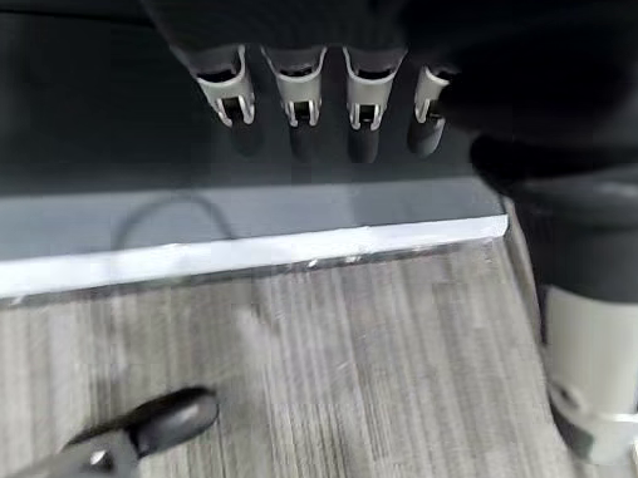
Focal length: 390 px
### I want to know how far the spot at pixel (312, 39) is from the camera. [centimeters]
Looks like 8.7 cm.

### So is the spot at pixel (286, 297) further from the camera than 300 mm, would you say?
yes

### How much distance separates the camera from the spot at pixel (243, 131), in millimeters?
Approximately 157 mm.

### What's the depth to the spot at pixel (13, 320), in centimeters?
That's 53.8 cm.

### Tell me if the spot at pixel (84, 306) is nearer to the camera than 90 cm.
yes

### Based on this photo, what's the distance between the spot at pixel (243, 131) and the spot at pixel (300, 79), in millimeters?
About 31 mm apart.

